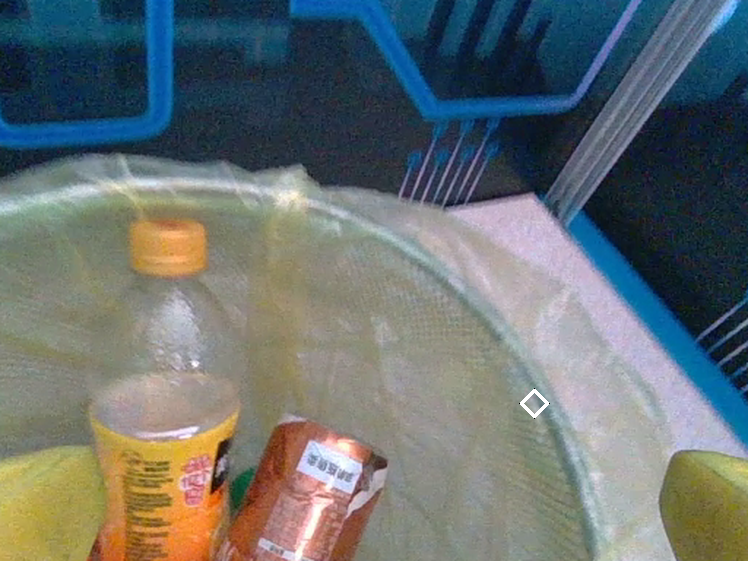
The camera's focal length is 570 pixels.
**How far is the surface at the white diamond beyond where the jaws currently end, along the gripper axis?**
10.4cm

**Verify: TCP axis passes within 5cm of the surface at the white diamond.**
no

